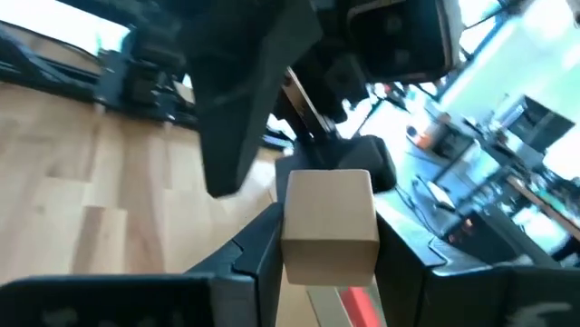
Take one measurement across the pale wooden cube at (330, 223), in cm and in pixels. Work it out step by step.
Physical span ≈ 3.9 cm
Edge pixels: (330, 171), (330, 284)
Span in pixels = 284 - 171 = 113 px
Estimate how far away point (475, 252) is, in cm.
258.6
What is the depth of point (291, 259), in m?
0.095
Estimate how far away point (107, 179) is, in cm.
38.8
